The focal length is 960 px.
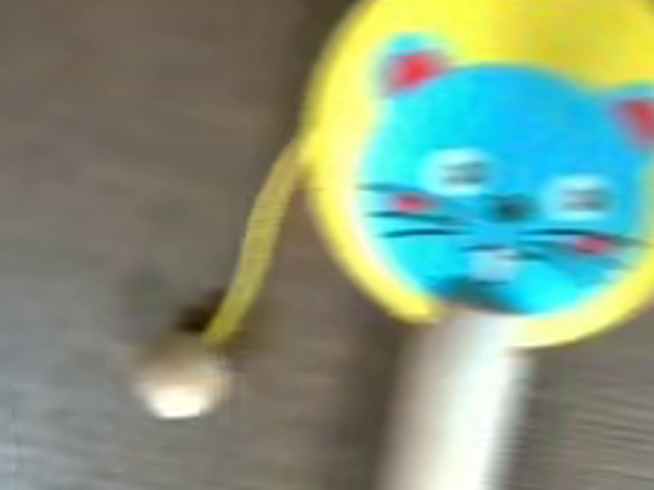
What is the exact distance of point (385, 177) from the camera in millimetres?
121

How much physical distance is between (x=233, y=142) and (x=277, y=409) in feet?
0.134

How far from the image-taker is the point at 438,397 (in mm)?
125

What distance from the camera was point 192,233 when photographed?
0.464ft

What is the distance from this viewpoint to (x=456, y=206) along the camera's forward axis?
12.0 cm

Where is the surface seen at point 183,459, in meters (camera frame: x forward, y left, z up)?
(0.153, 0.022, -0.034)

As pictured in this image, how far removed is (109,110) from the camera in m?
0.138

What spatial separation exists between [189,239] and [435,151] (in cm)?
4.1

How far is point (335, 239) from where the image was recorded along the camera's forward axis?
13.7 centimetres

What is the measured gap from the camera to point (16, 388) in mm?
154

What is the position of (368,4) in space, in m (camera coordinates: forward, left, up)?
(0.127, -0.006, 0.031)

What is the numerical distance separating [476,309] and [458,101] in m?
0.026

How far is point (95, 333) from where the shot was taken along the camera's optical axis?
149 millimetres

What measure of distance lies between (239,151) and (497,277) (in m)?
0.040

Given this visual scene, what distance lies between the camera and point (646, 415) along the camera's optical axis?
0.445 ft

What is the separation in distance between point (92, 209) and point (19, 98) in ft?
0.057

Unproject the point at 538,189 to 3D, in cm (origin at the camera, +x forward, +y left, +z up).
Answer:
(11.7, -2.6, 0.7)
